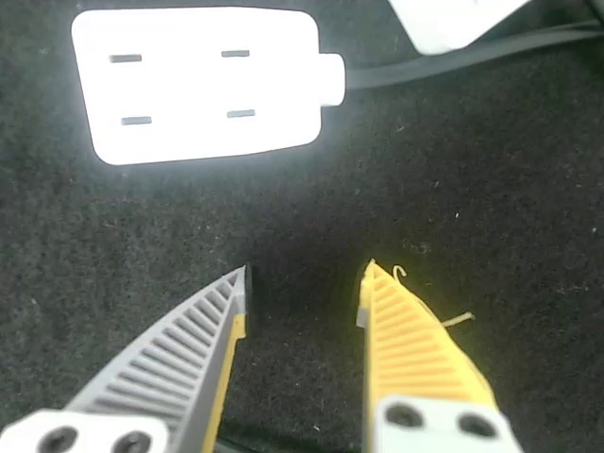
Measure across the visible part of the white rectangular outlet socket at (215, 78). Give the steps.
Actual size ≈ 5.5 cm
Edges: (82, 89), (344, 69)
Apparent size = √((344 − 82)² + (89 − 69)²) = 263 px
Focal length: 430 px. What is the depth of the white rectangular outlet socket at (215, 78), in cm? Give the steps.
Distance = focal length × actual size ÷ apparent size = 430 × 5.5 ÷ 263 = 9.0 cm
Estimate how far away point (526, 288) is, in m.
0.129
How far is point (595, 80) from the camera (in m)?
0.112
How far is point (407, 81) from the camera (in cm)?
10.9
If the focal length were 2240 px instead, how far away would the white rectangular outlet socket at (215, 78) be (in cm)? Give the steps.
Distance = focal length × actual size ÷ apparent size = 2240 × 5.5 ÷ 263 = 46.8 cm
